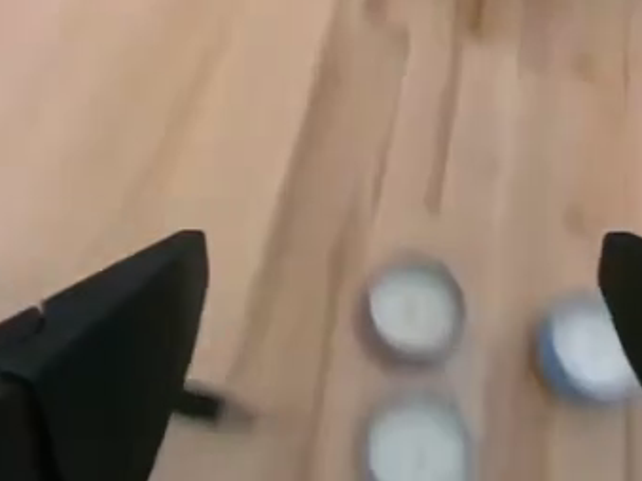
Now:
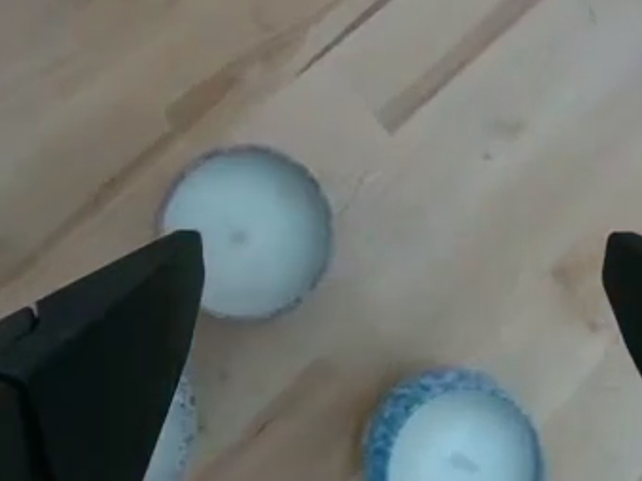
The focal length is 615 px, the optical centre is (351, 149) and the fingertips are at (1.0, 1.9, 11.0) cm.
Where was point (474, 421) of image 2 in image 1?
[586, 325]
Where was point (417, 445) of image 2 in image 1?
[569, 350]
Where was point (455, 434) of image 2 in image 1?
[581, 335]
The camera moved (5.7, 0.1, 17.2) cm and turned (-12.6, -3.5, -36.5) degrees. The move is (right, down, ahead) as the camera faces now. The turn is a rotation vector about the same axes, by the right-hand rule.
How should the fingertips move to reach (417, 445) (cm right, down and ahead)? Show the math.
Match in image 1: (569, 350)
Lens distortion: small
Corrected for the turn = (569, 350) rotated by (12.6, 3.5, 36.5) degrees = (479, 314)
Shift in y = 314 - 445 = -131 px
Pixels from centre = 314 - 149 = 165 px
Depth = (focal length * move down - pixels from centre * move ahead) / shift = (615 * 0.1 - 165 * 17.2) / (-131) = (61.5 - 2838) / (-131) = -2776.5 / (-131) = 21.2 cm
Right of the camera = (x - centre x) * depth / focal length = (417 - 351) * 21.2 / 615 = 2.3 cm
Down from the camera = (y - centre y) * depth / focal length = (445 - 149) * 21.2 / 615 = 10.2 cm
From the fingertips = (right, down, depth) - fingertips = (2.3, 10.2, 21.2) - (1.0, 1.9, 11.0) = (1.3, 8.3, 10.2) cm
Between the fingers? no
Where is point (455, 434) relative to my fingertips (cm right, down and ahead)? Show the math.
Match in image 1: (581, 335)
Lens distortion: small
Corrected for the turn = (581, 335) rotated by (12.6, 3.5, 36.5) degrees = (497, 310)
Shift in y = 310 - 434 = -124 px
Pixels from centre = 310 - 149 = 161 px
Depth = (focal length * move down - pixels from centre * move ahead) / shift = (615 * 0.1 - 161 * 17.2) / (-124) = (61.5 - 2769.2) / (-124) = -2707.7 / (-124) = 21.8 cm
Right of the camera = (x - centre x) * depth / focal length = (455 - 351) * 21.8 / 615 = 3.7 cm
Down from the camera = (y - centre y) * depth / focal length = (434 - 149) * 21.8 / 615 = 10.1 cm
From the fingertips = (right, down, depth) - fingertips = (3.7, 10.1, 21.8) - (1.0, 1.9, 11.0) = (2.7, 8.2, 10.8) cm
Between the fingers? no
